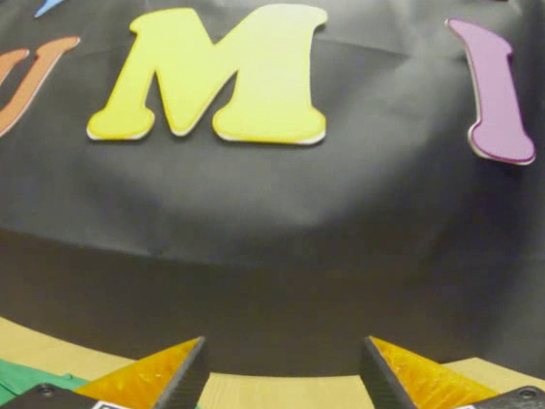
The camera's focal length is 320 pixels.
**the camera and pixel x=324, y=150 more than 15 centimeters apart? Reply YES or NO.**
YES

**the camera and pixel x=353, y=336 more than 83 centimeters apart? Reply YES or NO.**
NO

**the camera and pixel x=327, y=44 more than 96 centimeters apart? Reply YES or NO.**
NO

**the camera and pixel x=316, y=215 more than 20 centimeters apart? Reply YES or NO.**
YES

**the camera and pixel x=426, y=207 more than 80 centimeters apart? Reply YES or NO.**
NO

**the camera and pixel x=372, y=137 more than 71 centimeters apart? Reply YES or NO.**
NO

